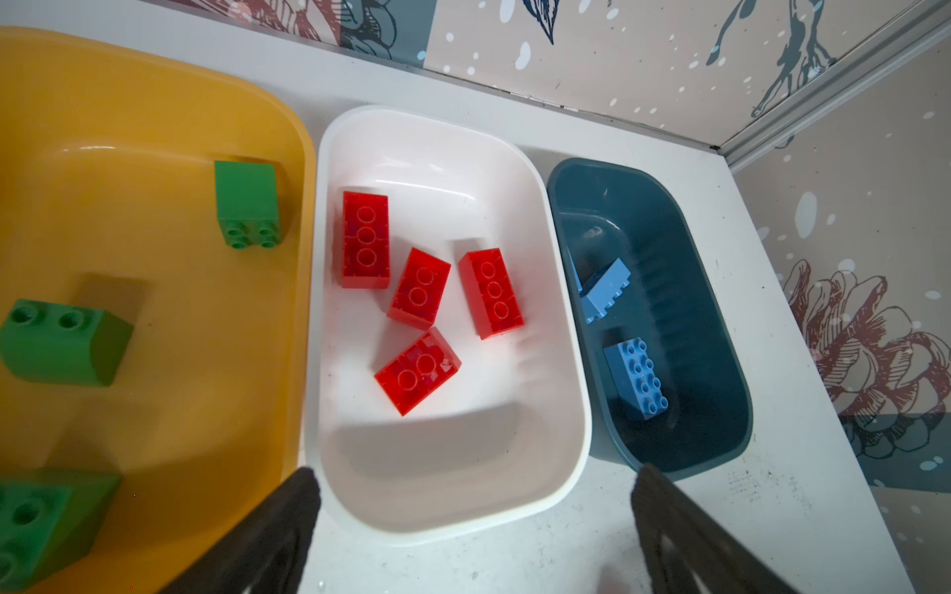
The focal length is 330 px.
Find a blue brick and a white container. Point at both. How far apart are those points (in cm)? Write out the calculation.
Blue brick: at (629, 362), depth ≈ 30.0 cm
White container: at (453, 469), depth ≈ 22.9 cm
Offset in the image plane ≈ 16.2 cm
Depth offset = 30.0 - 22.9 = 7.1 cm
Total distance = √(offset in the image plane² + depth offset²) = √(16.2² + 7.1²) = 17.7 cm
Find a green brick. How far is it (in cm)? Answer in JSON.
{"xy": [245, 182], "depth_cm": 20.5}
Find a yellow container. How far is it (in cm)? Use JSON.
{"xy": [120, 122], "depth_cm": 19.7}
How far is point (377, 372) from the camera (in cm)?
22.9
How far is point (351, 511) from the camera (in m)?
0.149
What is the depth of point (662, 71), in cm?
44.7
